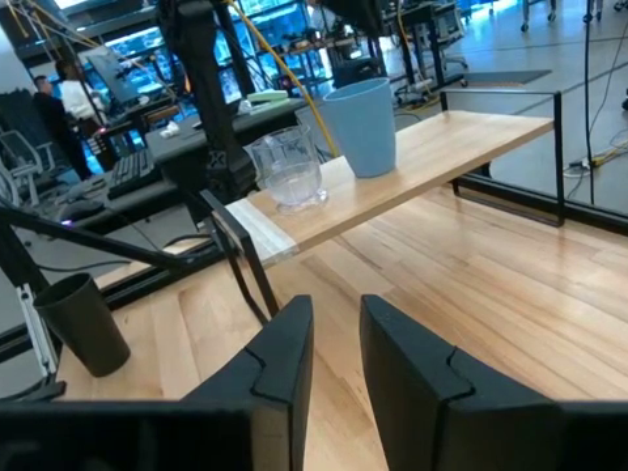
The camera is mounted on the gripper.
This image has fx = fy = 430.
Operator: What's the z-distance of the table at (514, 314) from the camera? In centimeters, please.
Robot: 46.3
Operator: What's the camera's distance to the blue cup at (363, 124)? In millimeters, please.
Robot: 488
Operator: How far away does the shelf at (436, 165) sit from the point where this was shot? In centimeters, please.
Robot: 50.2
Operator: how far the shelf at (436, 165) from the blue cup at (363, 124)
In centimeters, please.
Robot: 9.9
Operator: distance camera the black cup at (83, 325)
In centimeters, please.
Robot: 53.4
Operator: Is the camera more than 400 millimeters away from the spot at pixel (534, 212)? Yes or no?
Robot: yes
